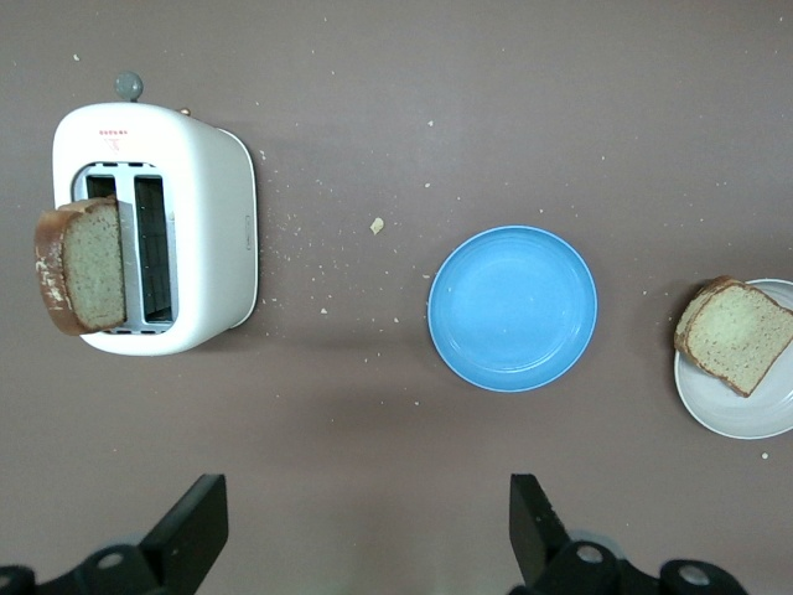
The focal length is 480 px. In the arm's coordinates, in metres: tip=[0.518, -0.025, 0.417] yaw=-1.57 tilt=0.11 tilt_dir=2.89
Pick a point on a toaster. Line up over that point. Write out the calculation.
Toaster: at (177, 172)
Spot straight below the gripper: (401, 286)
Error right in the picture ≈ -0.183 m
Error up in the picture ≈ 0.127 m
Picture right, in the arm's axes = (cos(yaw), sin(yaw)) = (cos(-1.57), sin(-1.57)) = (0.001, -1.000)
Picture up, in the arm's axes = (-sin(yaw), cos(yaw)) = (1.000, 0.001)
Move = error right · picture right + error up · picture up = -0.183 · (0.001, -1.000) + 0.127 · (1.000, 0.001) = (0.127, 0.183) m
Goal = tip + move = (0.518, -0.025) + (0.127, 0.183) = (0.645, 0.158) m
Length of the move = √(0.127² + 0.183²) = 0.223 m
Lined up before the move (within 0.02 m)? 0.223 ≥ 0.02, so no
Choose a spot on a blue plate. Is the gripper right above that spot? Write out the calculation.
Blue plate: at (513, 296)
Spot straight below the gripper: (401, 286)
Error right in the picture ≈ 0.135 m
Error up in the picture ≈ -0.014 m
Picture right, in the arm's axes = (cos(yaw), sin(yaw)) = (cos(-1.57), sin(-1.57)) = (0.001, -1.000)
Picture up, in the arm's axes = (-sin(yaw), cos(yaw)) = (1.000, 0.001)
Move = error right · picture right + error up · picture up = 0.135 · (0.001, -1.000) + (-0.014) · (1.000, 0.001) = (-0.014, -0.135) m
Goal = tip + move = (0.518, -0.025) + (-0.014, -0.135) = (0.504, -0.160) m
Length of the move = √((-0.014)² + (-0.135)²) = 0.136 m
Lined up (within 0.02 m)? 0.136 ≥ 0.02, so no
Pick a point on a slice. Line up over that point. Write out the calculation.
Slice: at (78, 236)
Spot straight below the gripper: (401, 286)
Error right in the picture ≈ -0.239 m
Error up in the picture ≈ 0.078 m
Picture right, in the arm's axes = (cos(yaw), sin(yaw)) = (cos(-1.57), sin(-1.57)) = (0.001, -1.000)
Picture up, in the arm's axes = (-sin(yaw), cos(yaw)) = (1.000, 0.001)
Move = error right · picture right + error up · picture up = -0.239 · (0.001, -1.000) + 0.078 · (1.000, 0.001) = (0.078, 0.239) m
Goal = tip + move = (0.518, -0.025) + (0.078, 0.239) = (0.596, 0.214) m
Length of the move = √(0.078² + 0.239²) = 0.251 m
Lined up before the move (within 0.02 m)? 0.251 ≥ 0.02, so no
